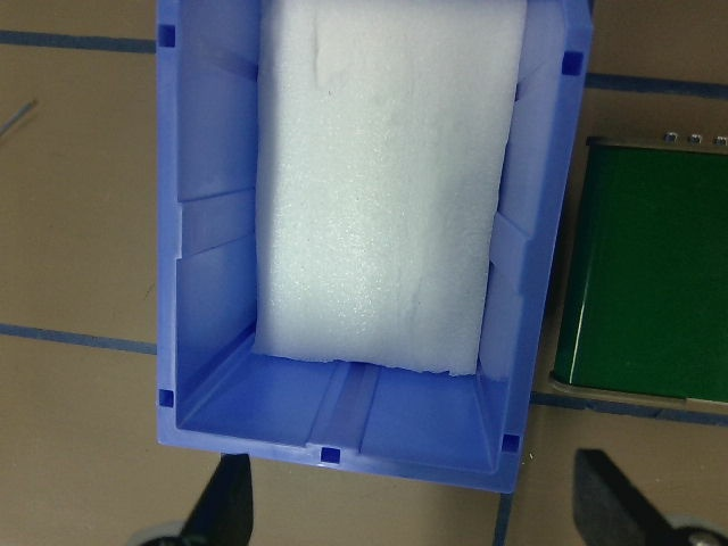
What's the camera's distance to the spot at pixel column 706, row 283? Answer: Approx. 314 mm.
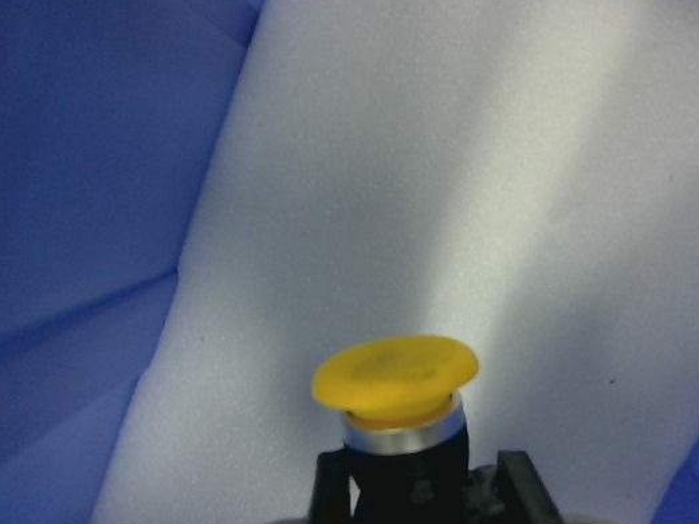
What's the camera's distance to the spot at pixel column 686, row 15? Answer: Approx. 176 mm.
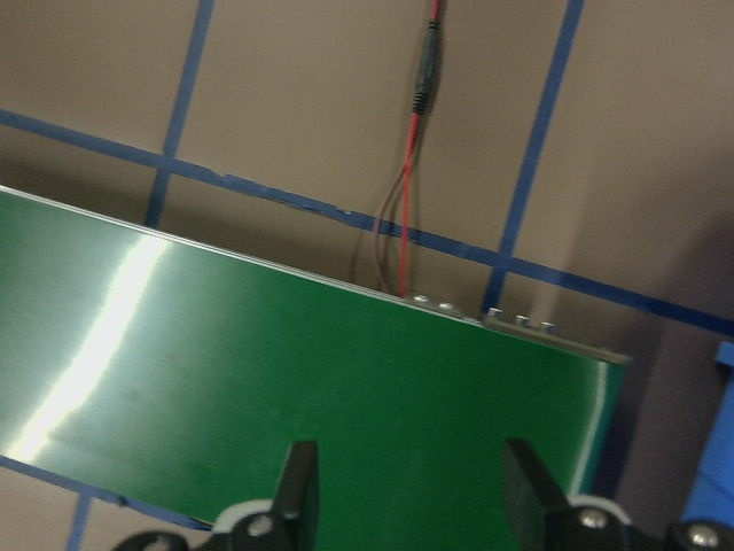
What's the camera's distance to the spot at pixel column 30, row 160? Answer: Approx. 375 mm.
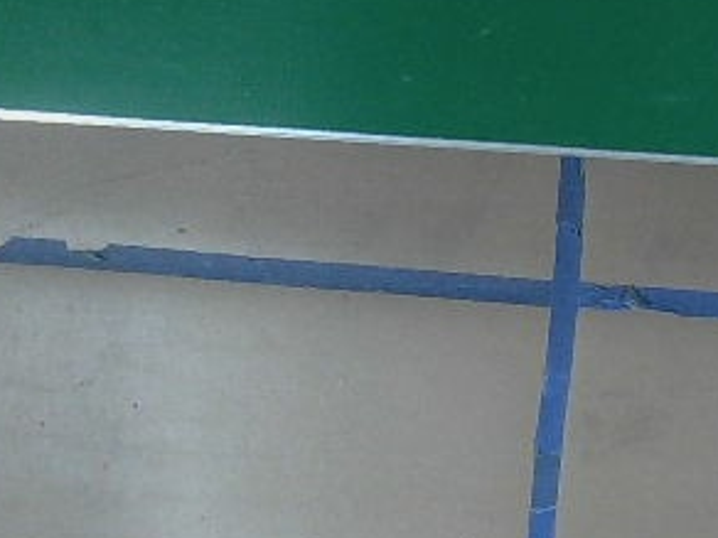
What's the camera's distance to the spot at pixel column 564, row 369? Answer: Approx. 438 mm.
